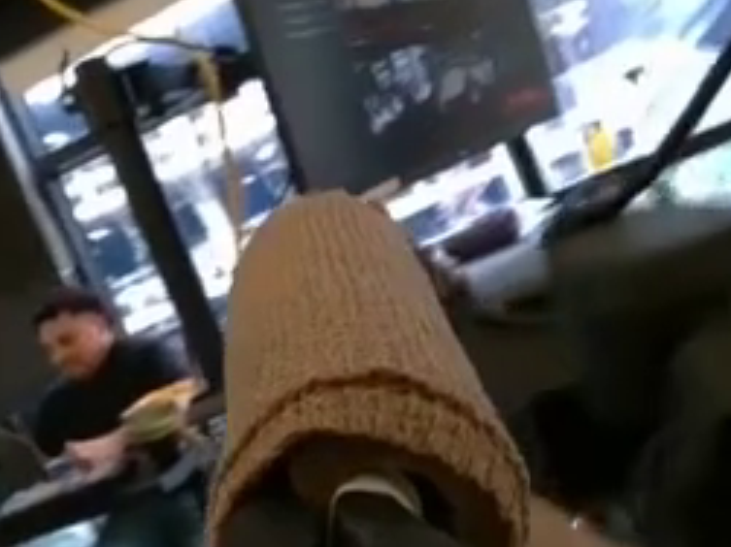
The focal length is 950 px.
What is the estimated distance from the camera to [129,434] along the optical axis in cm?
209.7

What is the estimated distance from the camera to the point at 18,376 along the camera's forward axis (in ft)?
11.02

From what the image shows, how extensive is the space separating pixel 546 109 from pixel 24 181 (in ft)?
8.26

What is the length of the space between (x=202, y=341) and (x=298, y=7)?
1.200 ft

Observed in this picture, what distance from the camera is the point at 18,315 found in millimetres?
3367

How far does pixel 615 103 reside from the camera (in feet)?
11.00

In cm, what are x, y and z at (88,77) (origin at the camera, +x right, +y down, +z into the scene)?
(-30.7, -21.8, 103.3)

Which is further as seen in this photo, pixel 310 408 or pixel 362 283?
pixel 362 283

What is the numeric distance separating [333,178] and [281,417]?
860mm

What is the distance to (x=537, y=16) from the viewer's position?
137.3 cm

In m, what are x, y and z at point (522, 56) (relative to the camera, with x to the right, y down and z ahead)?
(0.199, -0.282, 1.322)

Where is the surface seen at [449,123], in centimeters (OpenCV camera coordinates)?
(9.2, -17.2, 114.9)

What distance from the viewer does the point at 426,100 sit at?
43.97 inches

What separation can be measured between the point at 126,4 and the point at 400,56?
8.179 ft

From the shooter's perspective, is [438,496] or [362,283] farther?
[362,283]

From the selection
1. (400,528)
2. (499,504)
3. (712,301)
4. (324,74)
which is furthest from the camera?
(324,74)

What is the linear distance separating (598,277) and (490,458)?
0.22 m

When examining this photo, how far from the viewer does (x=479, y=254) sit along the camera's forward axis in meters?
1.24

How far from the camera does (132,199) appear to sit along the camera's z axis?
1048mm

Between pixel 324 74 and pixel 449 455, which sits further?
pixel 324 74

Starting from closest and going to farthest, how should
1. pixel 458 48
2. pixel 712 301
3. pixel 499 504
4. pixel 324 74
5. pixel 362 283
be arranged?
pixel 499 504 < pixel 362 283 < pixel 712 301 < pixel 324 74 < pixel 458 48

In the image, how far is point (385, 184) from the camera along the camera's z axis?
1.03 m

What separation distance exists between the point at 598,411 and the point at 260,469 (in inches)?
9.77
